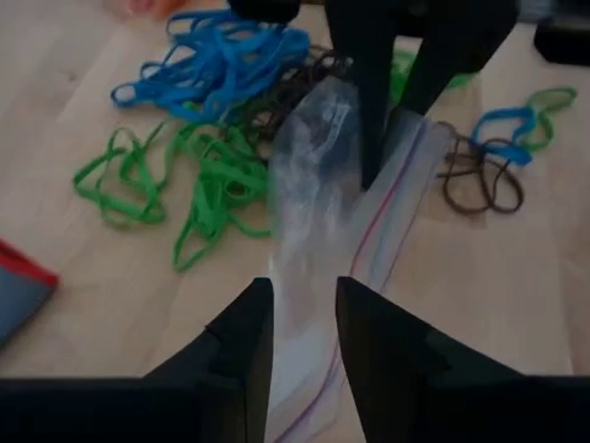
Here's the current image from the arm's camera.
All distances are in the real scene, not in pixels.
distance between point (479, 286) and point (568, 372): 0.059 m
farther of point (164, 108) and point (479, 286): point (164, 108)
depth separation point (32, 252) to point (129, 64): 0.081 m
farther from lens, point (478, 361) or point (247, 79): point (247, 79)
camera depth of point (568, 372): 0.214 m
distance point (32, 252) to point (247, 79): 0.179 m
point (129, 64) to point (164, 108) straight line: 0.060 m
